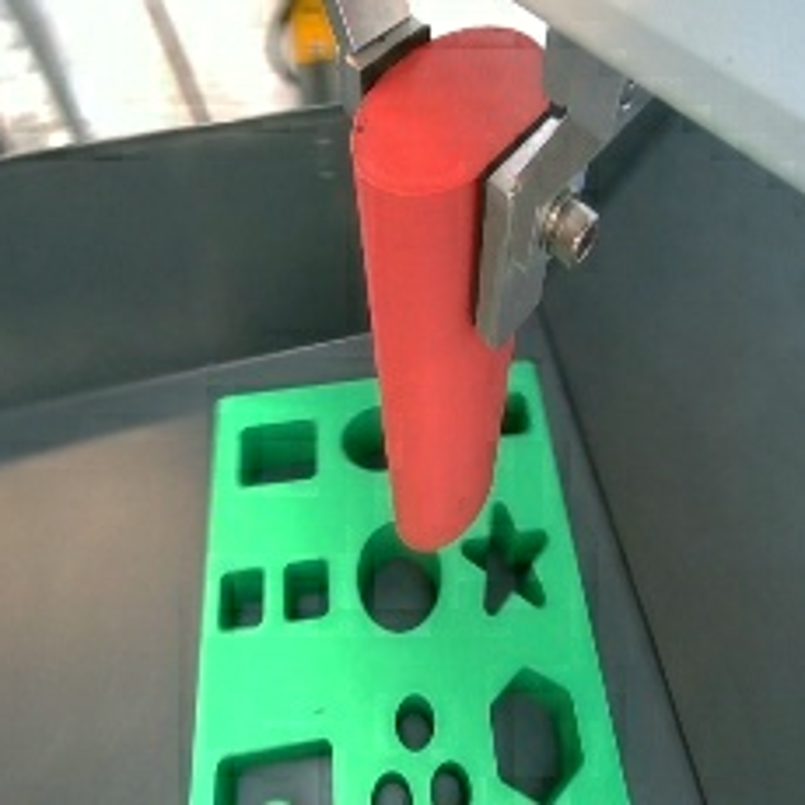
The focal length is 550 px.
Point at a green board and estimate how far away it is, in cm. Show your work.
Location: (344, 663)
Edges: (208, 584), (579, 584)
Span in pixels = 579 - 208 = 371 px
Actual span ≈ 22.7 cm
Depth = focal length * actual span / span in pixels = 550 * 22.7 / 371 = 33.7 cm
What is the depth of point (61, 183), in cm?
36.0
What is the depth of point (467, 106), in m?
0.12
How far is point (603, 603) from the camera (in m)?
0.38
